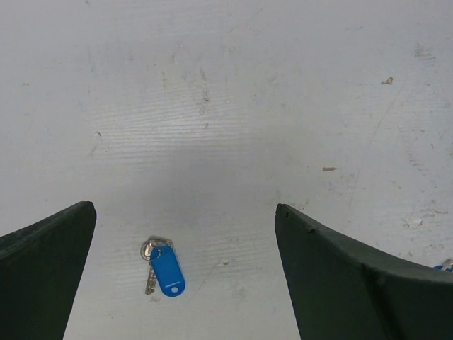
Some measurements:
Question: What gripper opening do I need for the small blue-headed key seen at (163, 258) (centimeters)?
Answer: 2.2 centimeters

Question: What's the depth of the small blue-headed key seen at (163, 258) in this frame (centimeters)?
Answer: 26.9 centimeters

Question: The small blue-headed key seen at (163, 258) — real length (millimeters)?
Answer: 49 millimeters

